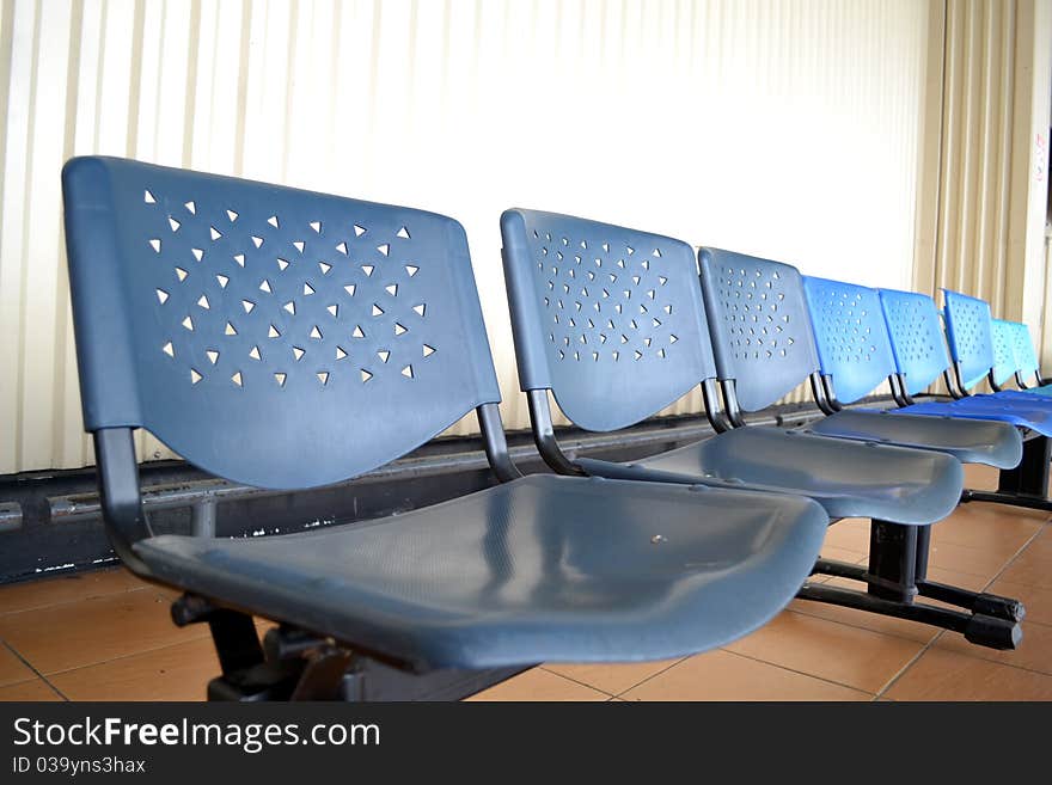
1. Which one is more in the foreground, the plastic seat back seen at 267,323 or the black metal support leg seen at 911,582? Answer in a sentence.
The closer one is the plastic seat back.
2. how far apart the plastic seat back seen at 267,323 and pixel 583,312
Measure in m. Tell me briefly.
Looks like 0.50 m.
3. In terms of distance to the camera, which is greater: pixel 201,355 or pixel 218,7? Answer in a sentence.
Pixel 218,7 is further.
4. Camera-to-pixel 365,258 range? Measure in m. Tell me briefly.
Close to 1.30 m.
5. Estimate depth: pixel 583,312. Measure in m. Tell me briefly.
Looks like 1.57 m.
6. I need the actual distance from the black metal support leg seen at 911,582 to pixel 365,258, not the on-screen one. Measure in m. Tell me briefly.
Approximately 1.08 m.
